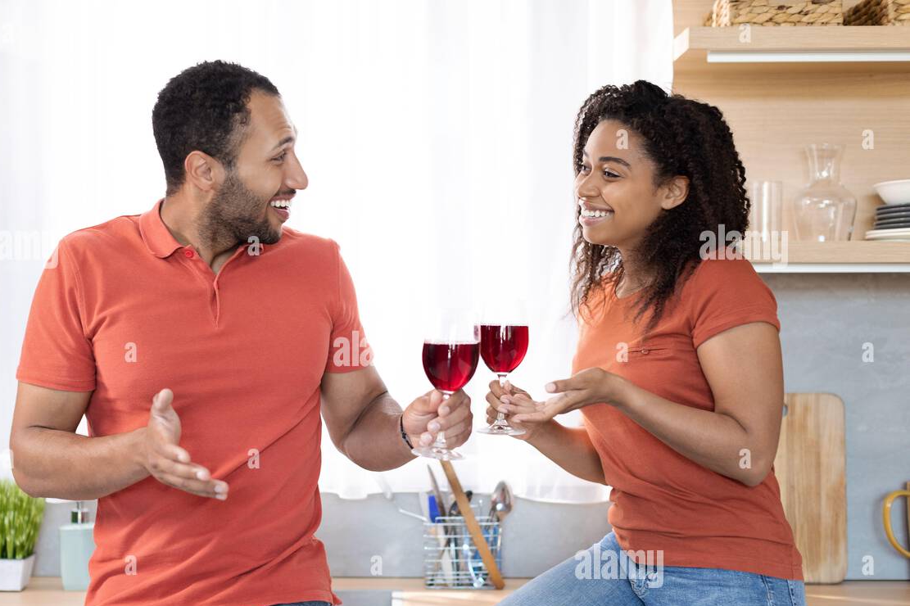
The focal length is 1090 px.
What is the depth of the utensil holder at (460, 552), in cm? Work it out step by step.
Edges: (454, 510), (454, 589)
Real span ≈ 16.1 cm
Span in the image = 589 − 510 = 79 px
Distance = focal length × real span / span in the image = 1090 × 16.1 / 79 = 222.1 cm
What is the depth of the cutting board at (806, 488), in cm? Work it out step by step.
Edges: (809, 392), (813, 584)
Real span ≈ 39.9 cm
Span in the image = √((813 − 809)² + (584 − 392)²) = 192 px
Distance = focal length × real span / span in the image = 1090 × 39.9 / 192 = 226.5 cm
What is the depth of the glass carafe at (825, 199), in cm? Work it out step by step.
Edges: (824, 143), (824, 242)
Real span ≈ 19.5 cm
Span in the image = 242 − 143 = 99 px
Distance = focal length × real span / span in the image = 1090 × 19.5 / 99 = 214.7 cm
